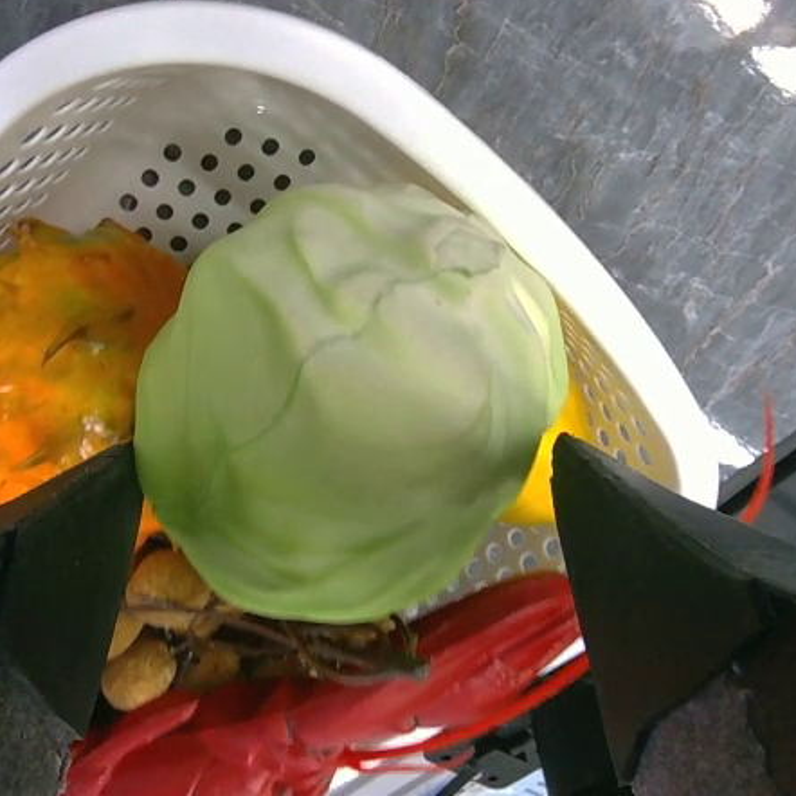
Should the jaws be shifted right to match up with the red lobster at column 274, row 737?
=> No
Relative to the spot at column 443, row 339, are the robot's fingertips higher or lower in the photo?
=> Lower
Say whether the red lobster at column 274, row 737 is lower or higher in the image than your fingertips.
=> Lower
